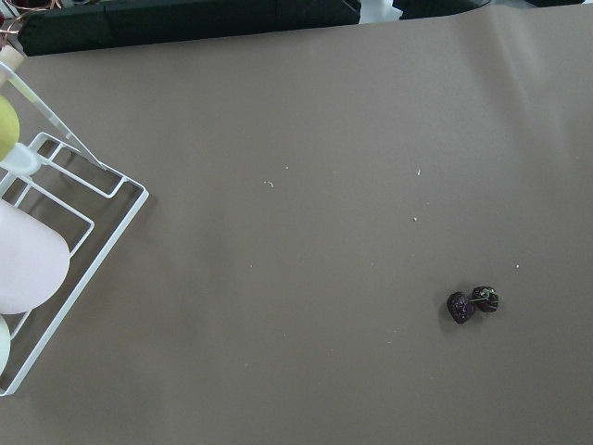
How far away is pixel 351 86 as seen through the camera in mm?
507

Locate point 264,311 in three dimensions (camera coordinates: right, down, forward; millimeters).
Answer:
(-32, 85, 428)

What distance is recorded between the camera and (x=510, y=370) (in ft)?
1.400

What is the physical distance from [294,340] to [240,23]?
14.43 inches

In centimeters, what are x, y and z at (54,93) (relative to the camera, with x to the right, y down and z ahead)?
(-27.2, -14.8, 48.1)

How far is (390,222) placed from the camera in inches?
18.20

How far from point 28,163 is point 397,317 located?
1.130 feet

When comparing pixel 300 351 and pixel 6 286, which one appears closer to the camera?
pixel 6 286

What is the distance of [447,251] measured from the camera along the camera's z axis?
457mm

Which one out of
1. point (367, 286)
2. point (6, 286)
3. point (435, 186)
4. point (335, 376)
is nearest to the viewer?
point (6, 286)

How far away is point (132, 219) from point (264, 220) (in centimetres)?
13.7

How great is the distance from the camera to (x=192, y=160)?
1.538 feet

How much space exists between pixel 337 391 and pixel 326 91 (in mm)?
328

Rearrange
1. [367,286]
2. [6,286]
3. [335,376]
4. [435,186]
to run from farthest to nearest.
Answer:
[435,186]
[367,286]
[335,376]
[6,286]

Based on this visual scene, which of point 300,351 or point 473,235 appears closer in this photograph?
point 300,351

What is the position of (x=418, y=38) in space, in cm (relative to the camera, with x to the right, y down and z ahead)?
(15.0, -23.0, 53.2)

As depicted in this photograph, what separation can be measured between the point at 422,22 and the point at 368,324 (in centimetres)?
37.7

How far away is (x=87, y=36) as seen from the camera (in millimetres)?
486

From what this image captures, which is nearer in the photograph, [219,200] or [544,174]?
[219,200]

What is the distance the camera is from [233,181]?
0.465 metres

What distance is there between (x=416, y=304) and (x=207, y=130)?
0.293 meters

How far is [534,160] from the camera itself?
49.4 cm

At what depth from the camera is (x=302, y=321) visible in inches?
16.84
